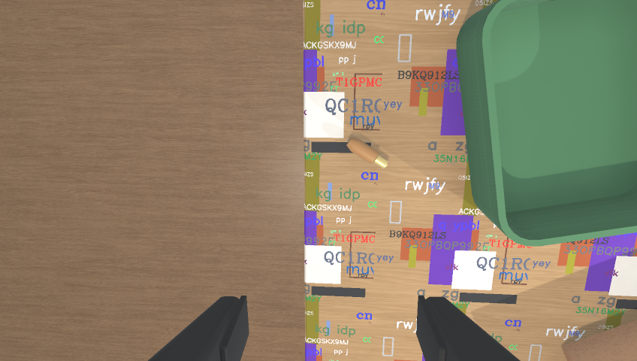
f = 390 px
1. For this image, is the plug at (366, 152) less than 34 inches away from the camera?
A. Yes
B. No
A.
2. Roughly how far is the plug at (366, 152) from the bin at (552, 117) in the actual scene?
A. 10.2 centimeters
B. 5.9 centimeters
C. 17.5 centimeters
C.
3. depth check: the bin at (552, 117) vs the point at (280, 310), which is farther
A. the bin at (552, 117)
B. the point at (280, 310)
B.
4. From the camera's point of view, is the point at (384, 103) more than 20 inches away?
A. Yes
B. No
B.
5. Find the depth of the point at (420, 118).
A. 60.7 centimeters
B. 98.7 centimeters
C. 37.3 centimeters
C.
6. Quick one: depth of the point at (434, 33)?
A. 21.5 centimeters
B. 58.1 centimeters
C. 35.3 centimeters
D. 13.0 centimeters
C.
